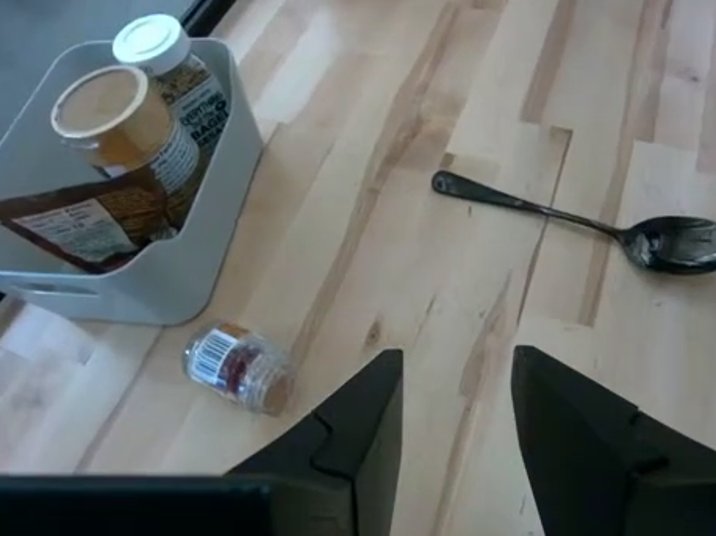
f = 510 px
To blur out the small jar at <236, 364> for privacy, which half of the image should I blur, right or left?
(a) left
(b) right
(a) left
Would panning the wrist camera slightly right bring the small jar at <236, 364> nearer the image centre?
(a) yes
(b) no
(b) no
Someone sharing the camera's viewpoint is told to glance toward the white bin at <207, 228>. With 12 o'clock straight ahead, should they glance nearer 9 o'clock or 3 o'clock?
(a) 9 o'clock
(b) 3 o'clock
(a) 9 o'clock
